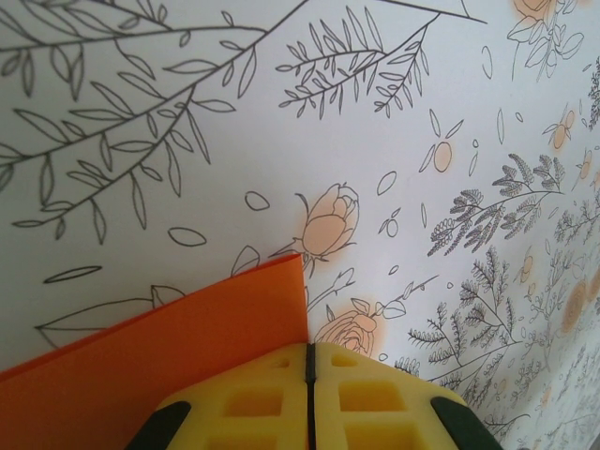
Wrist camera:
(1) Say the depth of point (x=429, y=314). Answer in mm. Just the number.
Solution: 129
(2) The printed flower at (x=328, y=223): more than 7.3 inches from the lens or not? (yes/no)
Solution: No.
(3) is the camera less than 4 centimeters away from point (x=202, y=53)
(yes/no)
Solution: No.
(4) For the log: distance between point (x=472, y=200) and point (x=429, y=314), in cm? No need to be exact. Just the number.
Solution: 4
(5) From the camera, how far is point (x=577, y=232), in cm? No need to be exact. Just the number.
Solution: 21
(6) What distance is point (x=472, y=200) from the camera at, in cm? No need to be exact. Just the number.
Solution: 13
